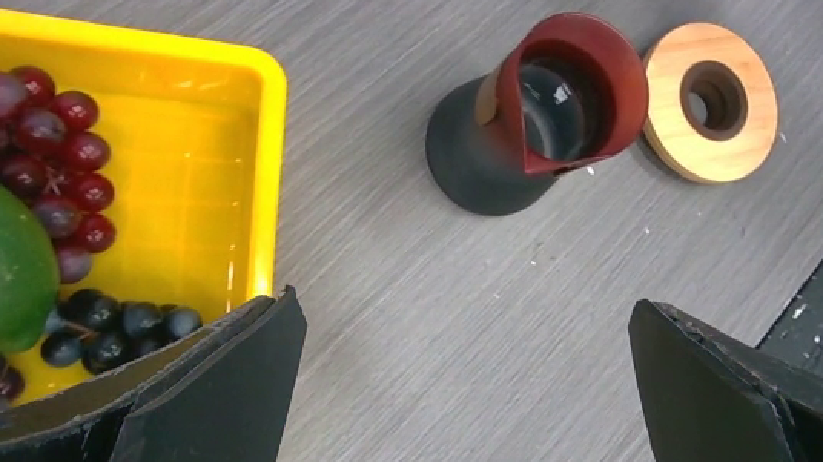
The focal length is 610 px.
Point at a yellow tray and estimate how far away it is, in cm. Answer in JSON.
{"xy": [191, 123], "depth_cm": 34.4}
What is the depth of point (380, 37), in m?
0.389
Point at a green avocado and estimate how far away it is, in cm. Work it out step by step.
Location: (20, 261)
Edge pixels: (21, 203), (21, 350)
Size in the image = 350 - 203 = 147 px
True size ≈ 6.3 cm
Distance from the camera = focal length * true size / size in the image = 610 * 6.3 / 147 = 26.1 cm
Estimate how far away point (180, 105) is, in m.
0.341
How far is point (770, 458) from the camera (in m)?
0.081
